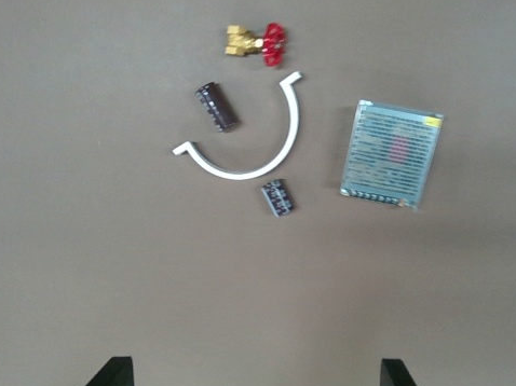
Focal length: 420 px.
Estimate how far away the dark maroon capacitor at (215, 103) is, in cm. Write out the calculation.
Physical size ~ 6.2 cm
Edge pixels: (205, 85), (230, 127)
Apparent size = sqrt((230 - 205)**2 + (127 - 85)**2) = 49 px
Depth = focal length * physical size / apparent size = 420 * 6.2 / 49 = 53.1 cm
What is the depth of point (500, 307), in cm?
62.6
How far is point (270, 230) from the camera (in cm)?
61.8
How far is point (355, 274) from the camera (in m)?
0.63
